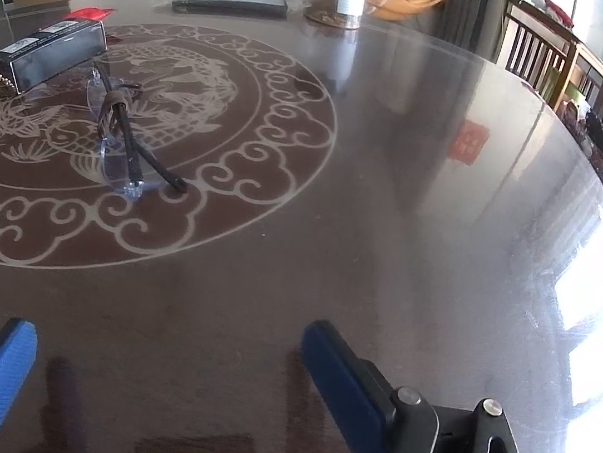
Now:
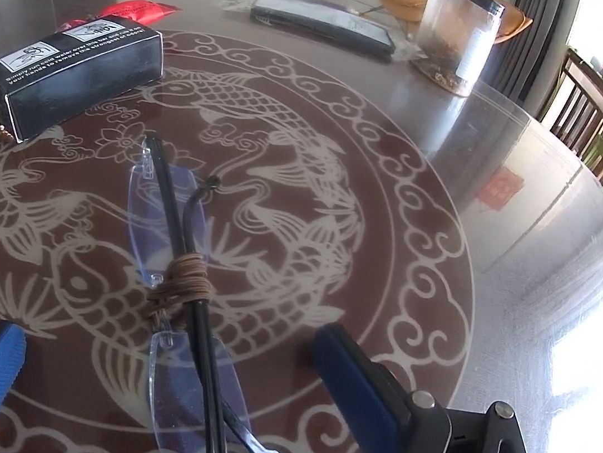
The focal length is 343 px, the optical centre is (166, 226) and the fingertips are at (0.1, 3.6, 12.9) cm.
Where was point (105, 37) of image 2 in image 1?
[67, 28]
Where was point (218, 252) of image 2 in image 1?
[140, 112]
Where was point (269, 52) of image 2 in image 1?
[181, 26]
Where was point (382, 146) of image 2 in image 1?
[259, 58]
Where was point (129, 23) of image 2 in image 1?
[81, 19]
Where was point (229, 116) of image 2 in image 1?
[149, 60]
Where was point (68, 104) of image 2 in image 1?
[48, 67]
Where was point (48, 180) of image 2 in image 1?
[40, 105]
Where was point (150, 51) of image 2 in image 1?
[97, 33]
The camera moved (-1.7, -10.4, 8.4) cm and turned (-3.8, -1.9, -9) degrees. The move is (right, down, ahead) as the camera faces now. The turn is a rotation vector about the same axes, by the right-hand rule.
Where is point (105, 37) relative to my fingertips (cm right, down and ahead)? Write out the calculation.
Match in image 1: (67, 28)
Lens distortion: too large to triangulate
Depth by eye ≈ 18.0 cm
Right of the camera ≈ -3.6 cm
Down from the camera ≈ -11.2 cm
Offset = (right, down, depth) − fingertips = (-3.6, -11.2, 18.0) − (0.1, 3.6, 12.9) = (-3.7, -14.8, 5.1) cm
Between the fingers? no
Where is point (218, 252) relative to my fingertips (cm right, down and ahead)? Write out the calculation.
Match in image 1: (140, 112)
Lens distortion: small
Without the rotation = (140, 112) rotated by (3.8, 1.9, 9) degrees = (171, 85)
Disparity in y = 85 − 252 = -167 px
Pixels from centre = 85 − 226 = -141 px
Depth = (focal length × move down − pixels from centre × move ahead) ÷ disparity = (343 × (-10.4) − (-141) × 8.4) ÷ (-167) = (-3567.2 − (-1184.4)) ÷ (-167) = -2382.8 ÷ (-167) = 14.3 cm
Right of the camera = (x − centre x) × depth ÷ focal length = (218 − 166) × 14.3 ÷ 343 = 2.2 cm
Down from the camera = (y − centre y) × depth ÷ focal length = (252 − 226) × 14.3 ÷ 343 = 1.1 cm
Offset = (right, down, depth) − fingertips = (2.2, 1.1, 14.3) − (0.1, 3.6, 12.9) = (2.1, -2.5, 1.4) cm
Between the fingers? no
